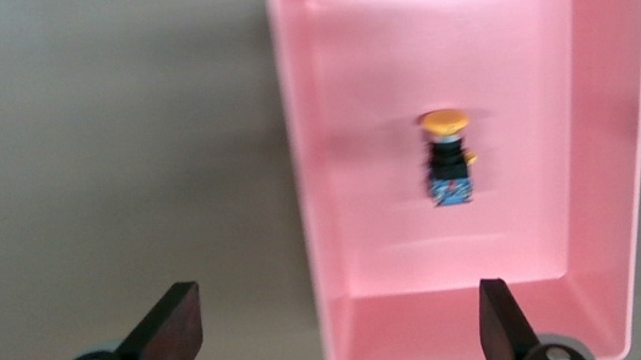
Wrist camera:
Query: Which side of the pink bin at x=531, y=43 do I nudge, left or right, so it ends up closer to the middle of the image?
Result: right
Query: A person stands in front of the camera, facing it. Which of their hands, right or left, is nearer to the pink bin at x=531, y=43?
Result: left
